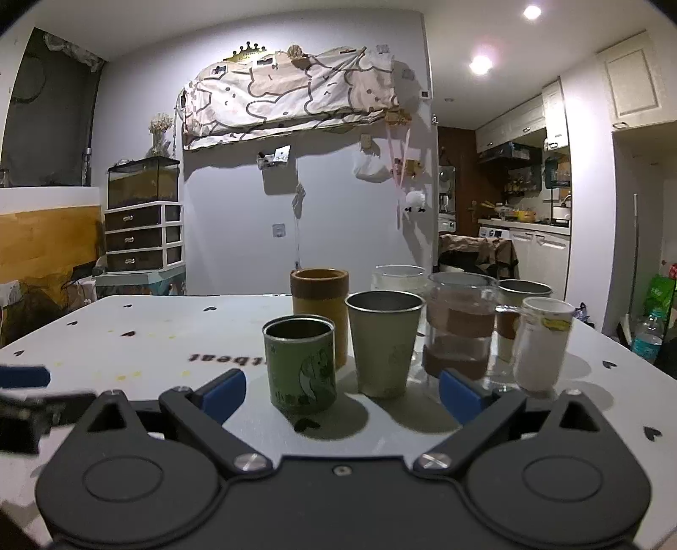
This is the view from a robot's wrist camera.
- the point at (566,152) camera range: 162.5cm.
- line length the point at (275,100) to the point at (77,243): 113.3cm.
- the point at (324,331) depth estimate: 32.3cm.
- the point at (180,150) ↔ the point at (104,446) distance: 149.6cm.
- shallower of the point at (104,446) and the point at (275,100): The point at (104,446).
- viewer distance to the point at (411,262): 129.7cm.
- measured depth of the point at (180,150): 118.3cm.
